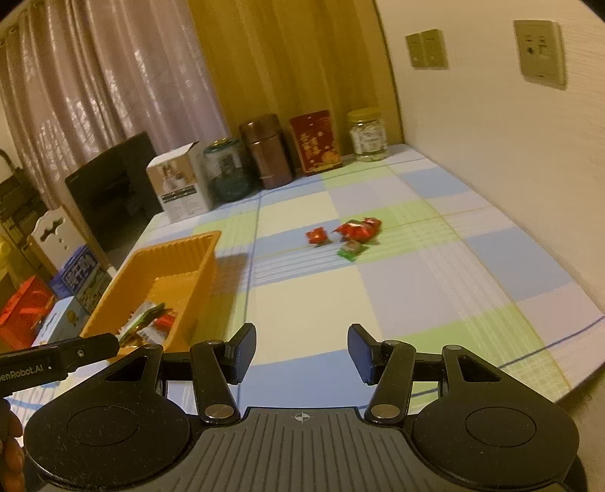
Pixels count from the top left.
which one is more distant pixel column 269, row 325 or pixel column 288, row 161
pixel column 288, row 161
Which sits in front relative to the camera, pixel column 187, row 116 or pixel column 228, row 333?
pixel column 228, row 333
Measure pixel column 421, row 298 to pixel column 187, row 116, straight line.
65.0 inches
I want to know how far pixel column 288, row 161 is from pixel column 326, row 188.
6.1 inches
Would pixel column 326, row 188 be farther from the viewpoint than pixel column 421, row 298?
yes
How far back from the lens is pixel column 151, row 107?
53.0 inches
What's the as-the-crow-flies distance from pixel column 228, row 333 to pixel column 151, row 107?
64.1 inches
